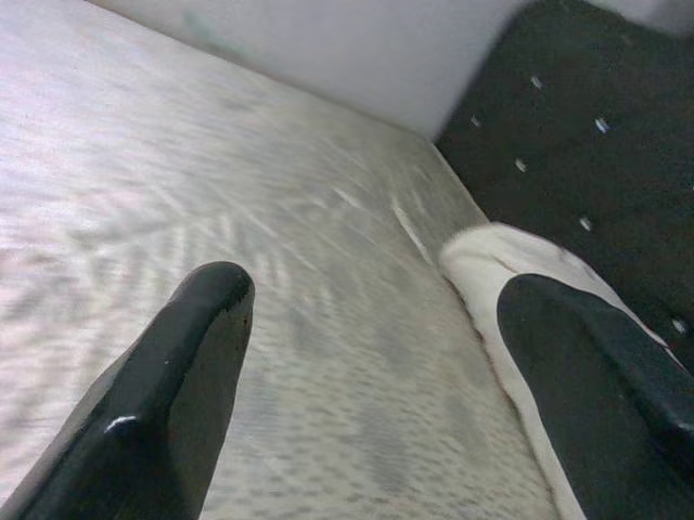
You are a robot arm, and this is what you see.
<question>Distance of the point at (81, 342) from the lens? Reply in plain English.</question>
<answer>Depth: 44.3 centimeters.</answer>
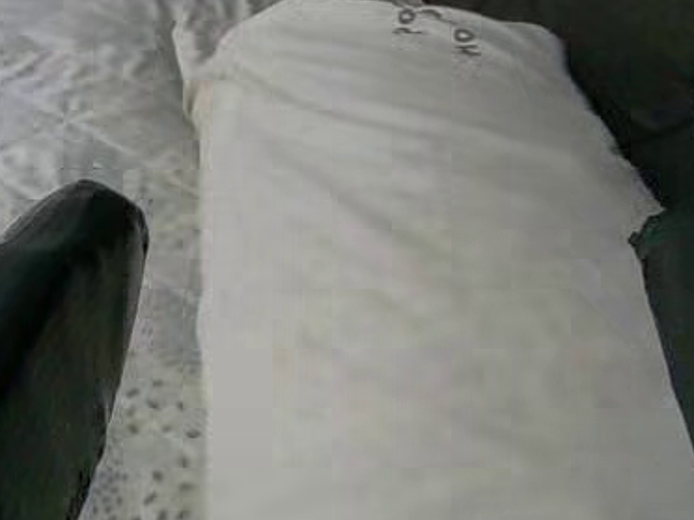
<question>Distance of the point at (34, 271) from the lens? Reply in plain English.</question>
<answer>Depth: 7.2 centimeters.</answer>
